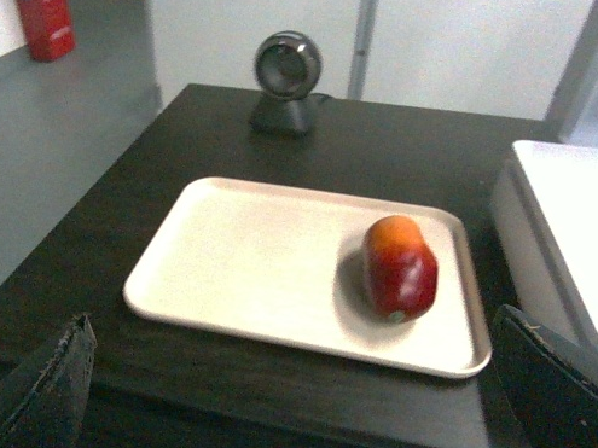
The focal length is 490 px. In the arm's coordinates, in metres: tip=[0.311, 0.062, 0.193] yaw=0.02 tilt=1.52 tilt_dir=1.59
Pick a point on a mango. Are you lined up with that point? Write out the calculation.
Mango: pixel (399, 267)
Where the gripper would land if lowered vertically: below the picture
Gap right in the picture ≈ 0.117 m
Gap up in the picture ≈ 0.231 m
Picture right, in the arm's axes = (cos(yaw), sin(yaw)) = (cos(0.02), sin(0.02)) = (1.000, 0.020)
Picture up, in the arm's axes = (-sin(yaw), cos(yaw)) = (-0.020, 1.000)
Move = gap right × picture right + gap up × picture up = 0.117 × (1.000, 0.020) + 0.231 × (-0.020, 1.000) = (0.112, 0.233) m
New position = tip + move = (0.311, 0.062) + (0.112, 0.233) = (0.423, 0.295) m
Length of the move = √(0.112² + 0.233²) = 0.259 m
Lined up (within 0.02 m)? 0.259 ≥ 0.02, so no
